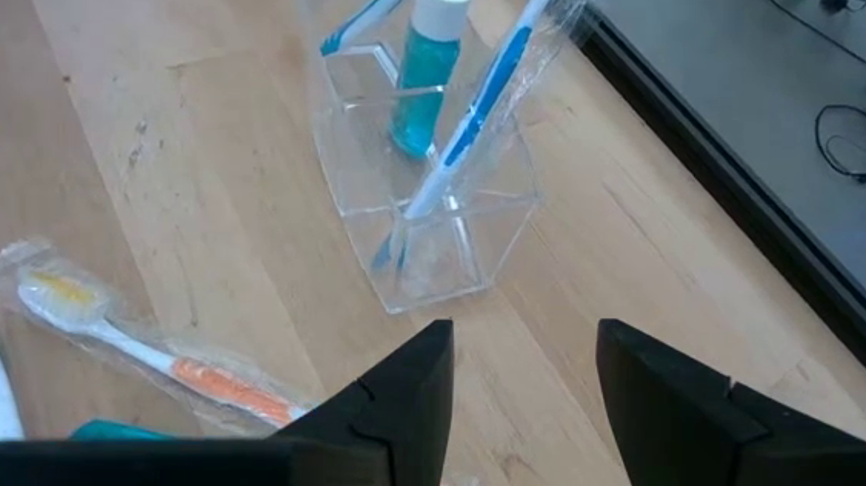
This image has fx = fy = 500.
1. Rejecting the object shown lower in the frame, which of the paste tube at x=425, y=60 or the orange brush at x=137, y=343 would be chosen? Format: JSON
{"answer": "the paste tube"}
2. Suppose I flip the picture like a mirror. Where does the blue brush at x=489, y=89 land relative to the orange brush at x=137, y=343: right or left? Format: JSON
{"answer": "left"}
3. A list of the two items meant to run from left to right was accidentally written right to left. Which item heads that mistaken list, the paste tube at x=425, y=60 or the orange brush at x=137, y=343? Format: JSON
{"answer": "the paste tube"}
